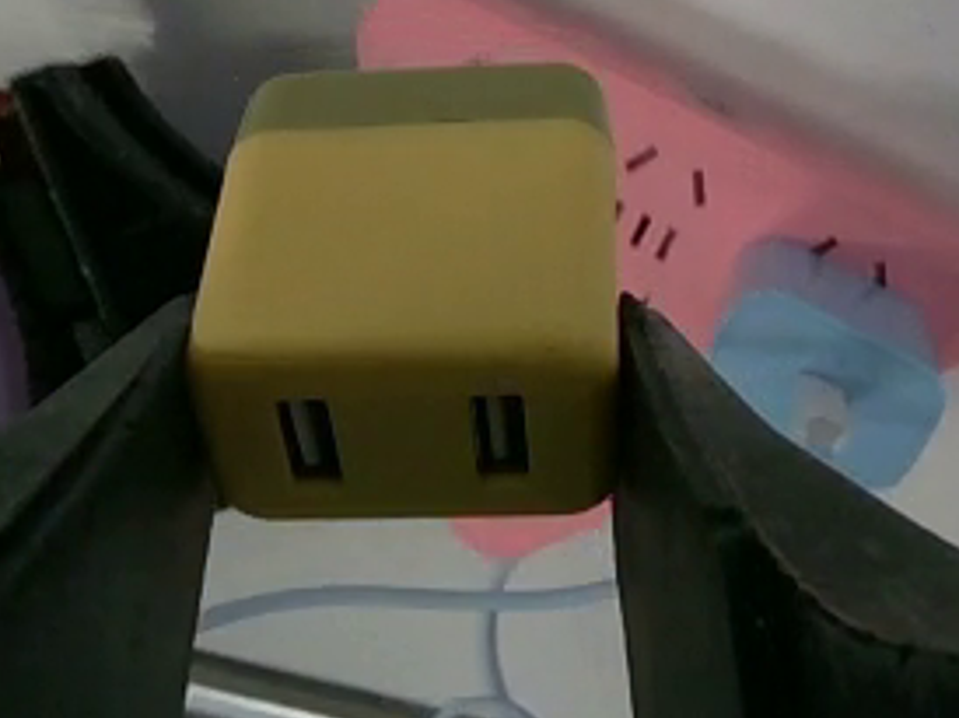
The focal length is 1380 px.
### Considering only horizontal position, should the small pink adapter be moved right or left to be centred in the frame?
[A] left [B] right
A

### Looking at the light blue plug at column 820, row 348, would the yellow plug at column 407, row 341 have to come closer to the camera or go farther from it to end up there?
[A] closer [B] farther
B

### Across the image, toward the small pink adapter, which way does the yellow plug at column 407, row 341 need to go? Left or right?
[A] right [B] left
A

### The yellow plug at column 407, row 341: which way does the light blue plug at column 820, row 348 have to move to get there, right or left?
[A] left [B] right
A

